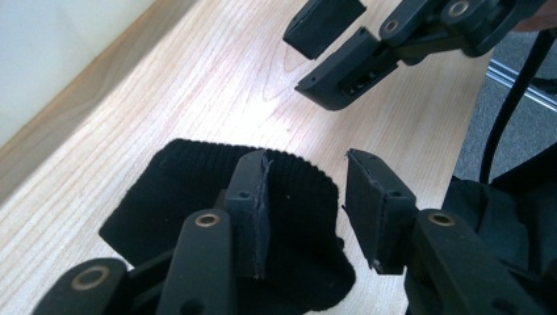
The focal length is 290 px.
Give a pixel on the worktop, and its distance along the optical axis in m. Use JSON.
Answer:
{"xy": [197, 79], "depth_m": 0.190}

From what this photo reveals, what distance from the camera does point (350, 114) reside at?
19.6 centimetres

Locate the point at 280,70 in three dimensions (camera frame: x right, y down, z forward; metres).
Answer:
(0.001, -0.062, 0.201)

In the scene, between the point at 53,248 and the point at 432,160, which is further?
the point at 432,160

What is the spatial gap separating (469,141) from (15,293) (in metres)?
1.16

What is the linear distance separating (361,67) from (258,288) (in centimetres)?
9.4

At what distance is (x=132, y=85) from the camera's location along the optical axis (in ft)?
0.60

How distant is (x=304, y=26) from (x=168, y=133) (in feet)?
0.33

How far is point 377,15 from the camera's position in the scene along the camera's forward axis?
0.749 ft

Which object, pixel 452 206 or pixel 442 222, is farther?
pixel 452 206

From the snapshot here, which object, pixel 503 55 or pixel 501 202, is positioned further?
pixel 503 55

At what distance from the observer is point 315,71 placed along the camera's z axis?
0.13 meters

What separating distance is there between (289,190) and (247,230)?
0.02 metres

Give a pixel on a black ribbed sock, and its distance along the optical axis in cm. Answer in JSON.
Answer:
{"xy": [197, 197], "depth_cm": 9.7}

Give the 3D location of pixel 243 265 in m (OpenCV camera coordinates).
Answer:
(-0.009, 0.028, 0.074)

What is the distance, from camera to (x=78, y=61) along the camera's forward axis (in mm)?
169

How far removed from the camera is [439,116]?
0.674 ft

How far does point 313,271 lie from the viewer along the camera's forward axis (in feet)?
0.30

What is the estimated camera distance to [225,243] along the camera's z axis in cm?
6.0
